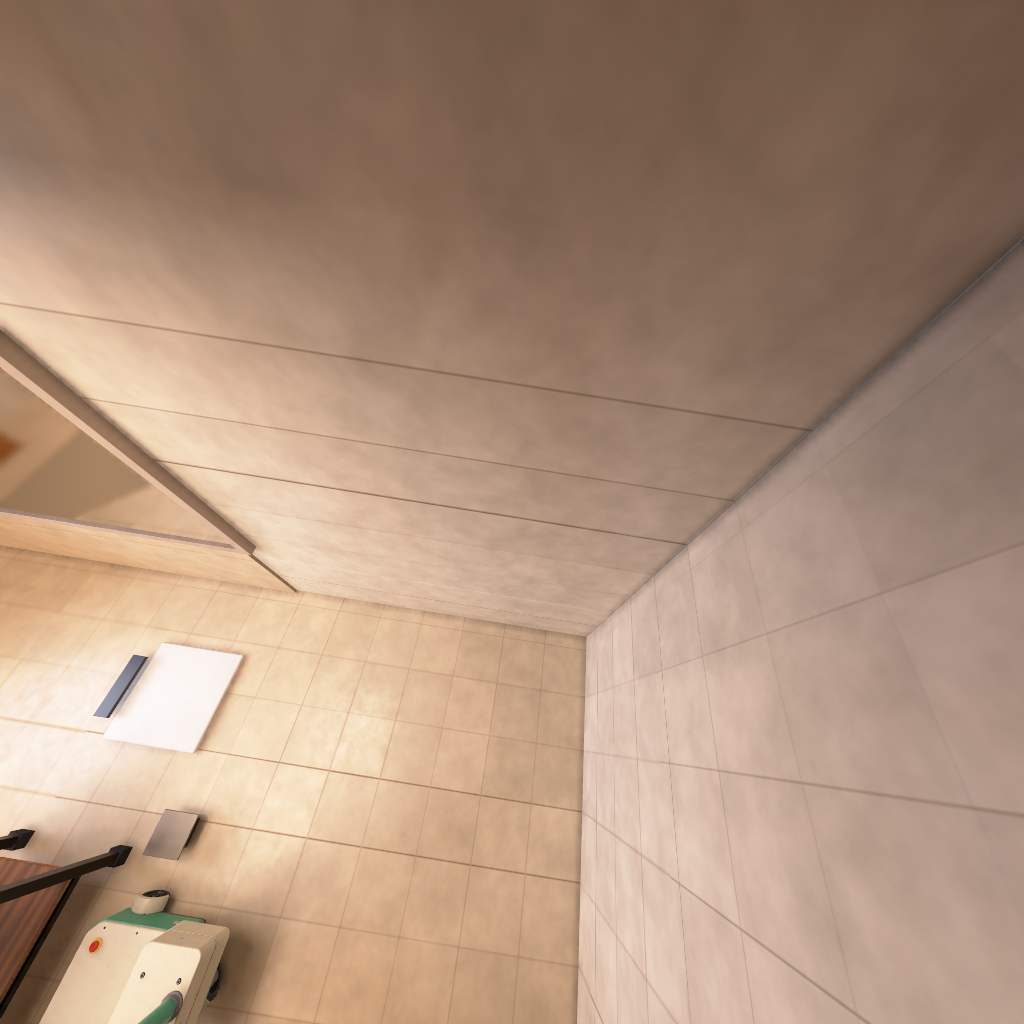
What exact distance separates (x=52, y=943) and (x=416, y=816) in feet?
5.518

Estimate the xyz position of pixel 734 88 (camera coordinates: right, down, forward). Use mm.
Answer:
(275, -522, 443)

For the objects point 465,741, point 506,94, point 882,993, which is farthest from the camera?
point 465,741

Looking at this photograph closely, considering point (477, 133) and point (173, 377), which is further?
point (173, 377)

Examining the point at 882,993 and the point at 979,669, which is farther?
the point at 882,993

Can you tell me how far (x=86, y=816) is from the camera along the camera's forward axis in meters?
1.920

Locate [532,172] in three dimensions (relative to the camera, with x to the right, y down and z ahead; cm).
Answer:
(3.0, -50.4, 53.3)

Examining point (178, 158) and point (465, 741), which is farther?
point (465, 741)

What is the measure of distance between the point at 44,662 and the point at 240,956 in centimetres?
211.4

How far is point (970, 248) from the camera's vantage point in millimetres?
538

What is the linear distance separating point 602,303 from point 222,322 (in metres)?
0.846

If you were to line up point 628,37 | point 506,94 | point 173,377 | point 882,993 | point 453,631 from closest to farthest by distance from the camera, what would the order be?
point 628,37 < point 506,94 < point 882,993 < point 173,377 < point 453,631

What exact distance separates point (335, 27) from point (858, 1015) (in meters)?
1.606

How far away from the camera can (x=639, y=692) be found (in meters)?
1.573

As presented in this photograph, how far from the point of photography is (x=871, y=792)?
603 millimetres

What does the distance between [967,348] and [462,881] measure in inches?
109.03

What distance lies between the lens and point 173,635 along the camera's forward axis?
7.926 feet

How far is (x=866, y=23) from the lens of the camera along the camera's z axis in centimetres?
39.3

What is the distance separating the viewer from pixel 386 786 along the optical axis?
2.086m

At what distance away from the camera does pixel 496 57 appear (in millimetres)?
448

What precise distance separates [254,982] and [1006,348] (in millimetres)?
3300

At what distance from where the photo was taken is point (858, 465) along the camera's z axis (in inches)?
28.33

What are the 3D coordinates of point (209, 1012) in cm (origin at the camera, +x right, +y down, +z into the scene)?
(-136.3, 225.5, 161.7)
